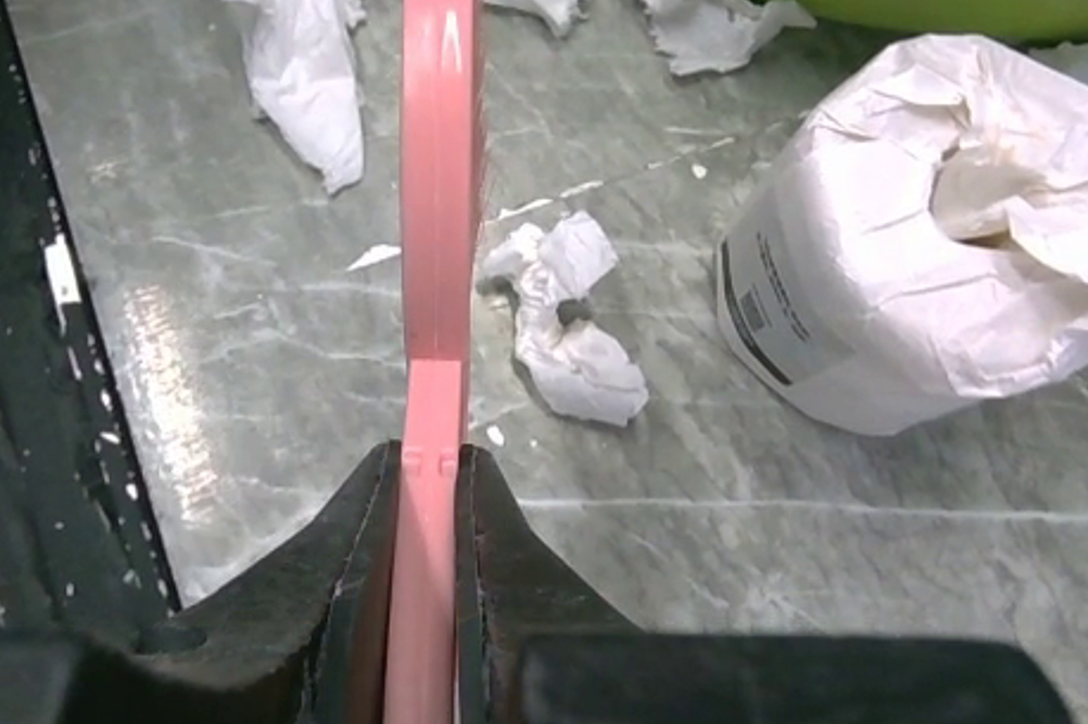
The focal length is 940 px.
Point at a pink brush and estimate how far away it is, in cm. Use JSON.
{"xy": [443, 60], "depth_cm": 12.2}
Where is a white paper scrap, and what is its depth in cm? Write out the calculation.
Location: (585, 376)
Endpoints: (531, 224), (616, 423)
Size in pixels = √((616 − 531)² + (423 − 224)²) = 216 px
True size ≈ 8.3 cm
Depth = focal length × true size ÷ size in pixels = 940 × 8.3 ÷ 216 = 36.1 cm
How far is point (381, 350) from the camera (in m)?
0.374
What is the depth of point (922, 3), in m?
0.364
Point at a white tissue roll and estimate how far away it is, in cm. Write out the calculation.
Location: (960, 226)
Endpoints: (812, 115), (1063, 377)
Size in pixels = √((1063 − 812)² + (377 − 115)²) = 363 px
True size ≈ 10.4 cm
Depth = focal length × true size ÷ size in pixels = 940 × 10.4 ÷ 363 = 26.9 cm
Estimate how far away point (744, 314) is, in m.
0.347
